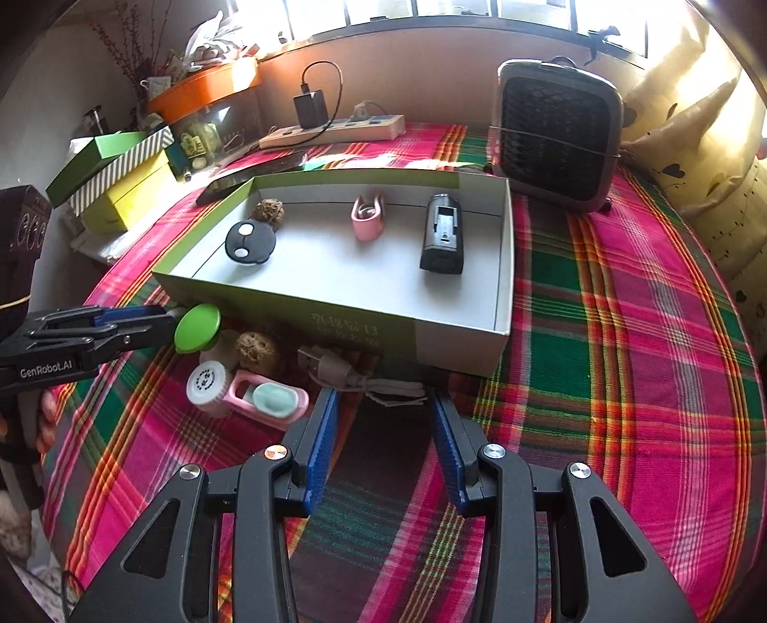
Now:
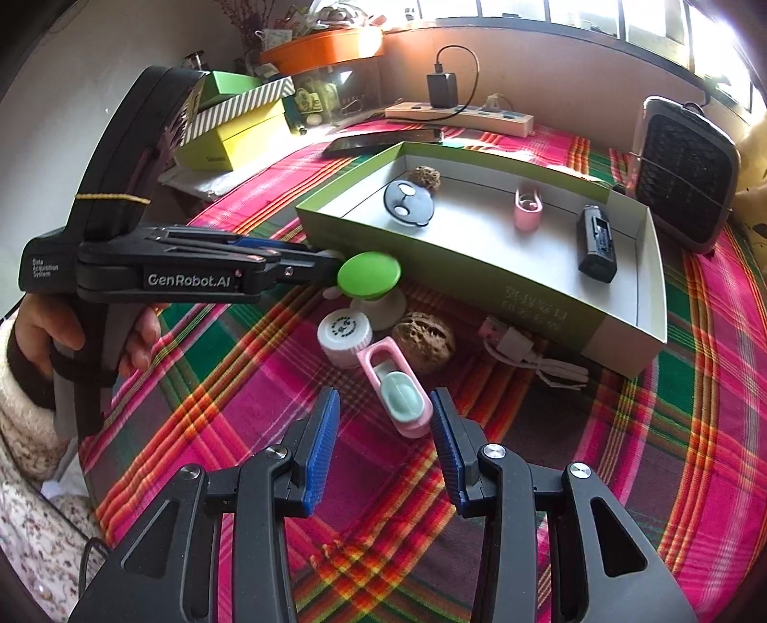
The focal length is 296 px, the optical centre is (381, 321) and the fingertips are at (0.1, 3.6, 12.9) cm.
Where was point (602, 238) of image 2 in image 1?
[445, 228]
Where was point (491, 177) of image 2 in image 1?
[337, 192]
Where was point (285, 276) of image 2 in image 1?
[125, 345]
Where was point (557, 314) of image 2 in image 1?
[368, 330]
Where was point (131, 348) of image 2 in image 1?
[41, 427]
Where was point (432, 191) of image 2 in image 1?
[275, 223]
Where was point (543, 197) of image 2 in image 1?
[388, 199]
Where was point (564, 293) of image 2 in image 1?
[366, 308]
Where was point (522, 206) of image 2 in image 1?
[358, 216]
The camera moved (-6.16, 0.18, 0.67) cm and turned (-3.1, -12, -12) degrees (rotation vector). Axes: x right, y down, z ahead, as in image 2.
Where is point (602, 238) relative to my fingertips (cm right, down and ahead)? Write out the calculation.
Match in image 1: (445, 228)
Lens distortion: too large to triangulate
Depth ≈ 15.3 cm
Right of the camera ≈ 15.0 cm
Down from the camera ≈ -5.6 cm
From the fingertips = (right, down, depth) - fingertips = (15.0, -5.6, 15.3) - (0.1, 3.6, 12.9) = (14.9, -9.2, 2.4) cm
Between the fingers? no
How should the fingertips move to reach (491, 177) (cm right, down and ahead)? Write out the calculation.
Match in image 1: (337, 192)
Lens distortion: too large to triangulate
Depth ≈ 23.1 cm
Right of the camera ≈ 9.9 cm
Down from the camera ≈ -13.0 cm
From the fingertips = (right, down, depth) - fingertips = (9.9, -13.0, 23.1) - (0.1, 3.6, 12.9) = (9.8, -16.6, 10.2) cm
Between the fingers? no
